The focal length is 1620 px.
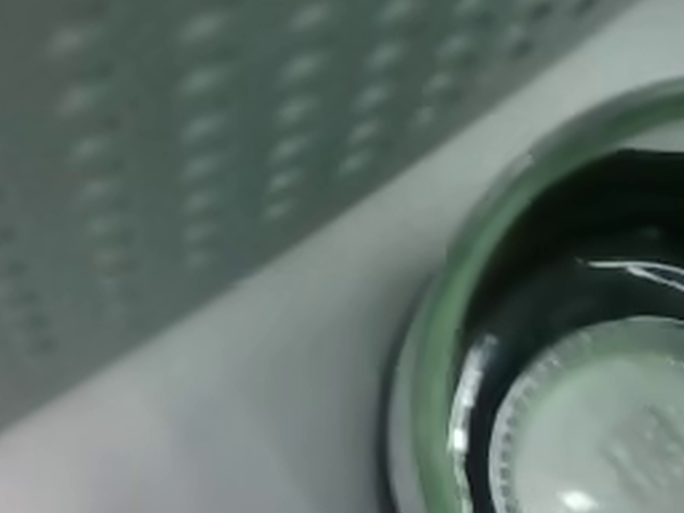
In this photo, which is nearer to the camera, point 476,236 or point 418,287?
point 476,236

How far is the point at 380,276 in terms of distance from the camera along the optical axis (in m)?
0.212

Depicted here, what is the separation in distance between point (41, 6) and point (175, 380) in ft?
0.368

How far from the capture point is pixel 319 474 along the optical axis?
0.205 metres

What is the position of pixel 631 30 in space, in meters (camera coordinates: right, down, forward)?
(0.040, -0.031, 0.223)

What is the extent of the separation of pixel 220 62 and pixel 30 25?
2.8 centimetres

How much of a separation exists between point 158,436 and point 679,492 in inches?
2.63

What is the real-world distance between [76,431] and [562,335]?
6.3 centimetres

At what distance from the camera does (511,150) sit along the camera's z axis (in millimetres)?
217

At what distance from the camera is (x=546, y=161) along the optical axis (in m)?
0.175

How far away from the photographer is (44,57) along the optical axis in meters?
0.104

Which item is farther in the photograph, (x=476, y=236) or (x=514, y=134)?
(x=514, y=134)

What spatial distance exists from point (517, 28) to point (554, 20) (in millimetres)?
11

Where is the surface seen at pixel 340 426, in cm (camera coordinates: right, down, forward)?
(0.0, 2.2, 20.6)

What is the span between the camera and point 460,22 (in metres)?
0.158

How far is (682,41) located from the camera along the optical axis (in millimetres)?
224

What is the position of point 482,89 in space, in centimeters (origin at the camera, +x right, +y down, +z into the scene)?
(1.7, -2.0, 19.4)

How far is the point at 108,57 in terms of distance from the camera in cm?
11.1

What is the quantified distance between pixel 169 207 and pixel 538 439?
0.075m

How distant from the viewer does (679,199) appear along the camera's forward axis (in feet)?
0.645

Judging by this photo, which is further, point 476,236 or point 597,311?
point 597,311
